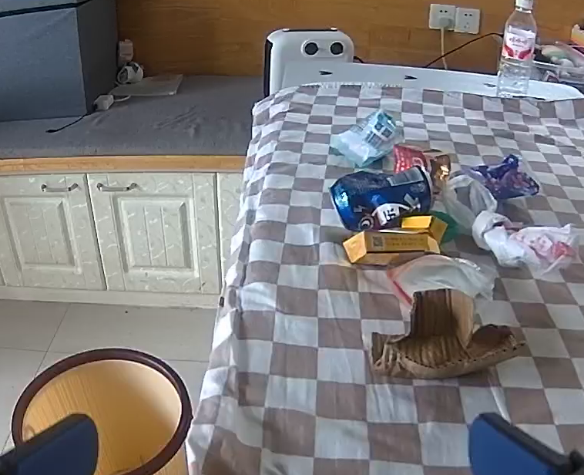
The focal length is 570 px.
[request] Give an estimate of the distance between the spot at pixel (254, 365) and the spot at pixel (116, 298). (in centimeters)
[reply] 128.8cm
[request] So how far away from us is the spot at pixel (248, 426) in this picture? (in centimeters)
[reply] 38.4cm
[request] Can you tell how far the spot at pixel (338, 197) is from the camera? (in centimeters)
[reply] 60.0cm
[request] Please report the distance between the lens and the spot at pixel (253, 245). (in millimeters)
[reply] 595mm
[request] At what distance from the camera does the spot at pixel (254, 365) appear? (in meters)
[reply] 0.445m
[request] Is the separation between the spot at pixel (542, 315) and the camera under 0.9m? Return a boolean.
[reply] true
